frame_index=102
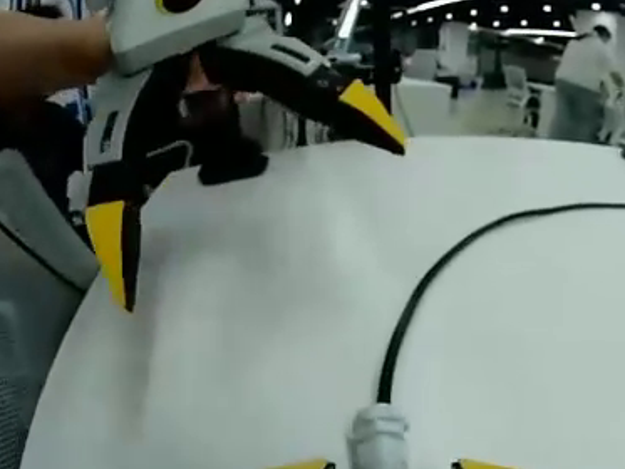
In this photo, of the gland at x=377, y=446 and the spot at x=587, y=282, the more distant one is the spot at x=587, y=282.
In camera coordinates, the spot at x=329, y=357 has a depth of 18.5 cm.
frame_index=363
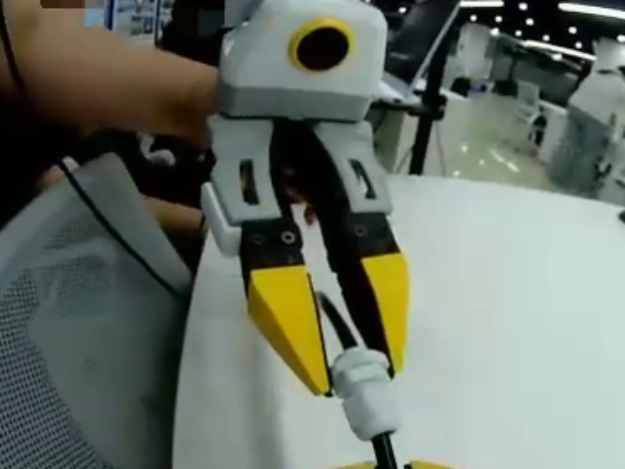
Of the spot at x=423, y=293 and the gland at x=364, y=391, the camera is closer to the gland at x=364, y=391.
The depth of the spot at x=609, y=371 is 27.1 cm.
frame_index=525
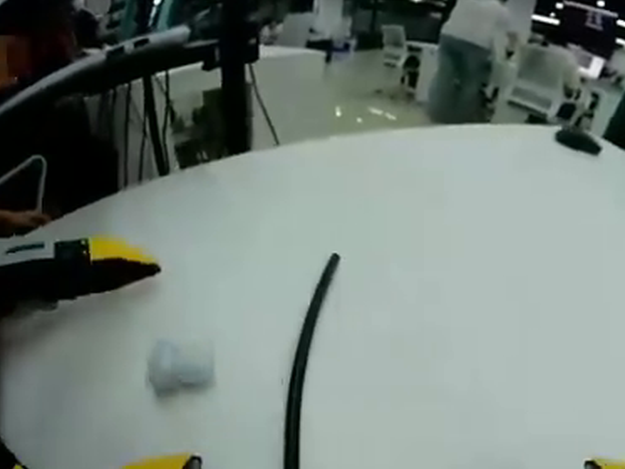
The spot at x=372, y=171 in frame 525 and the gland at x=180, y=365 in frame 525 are 26.7 cm apart.
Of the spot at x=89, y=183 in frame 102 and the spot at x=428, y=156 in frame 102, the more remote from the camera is the spot at x=428, y=156 in frame 102.
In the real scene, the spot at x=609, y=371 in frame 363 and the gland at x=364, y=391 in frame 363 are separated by 36.2 cm, point to point.
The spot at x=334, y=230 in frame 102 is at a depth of 32.1 cm.
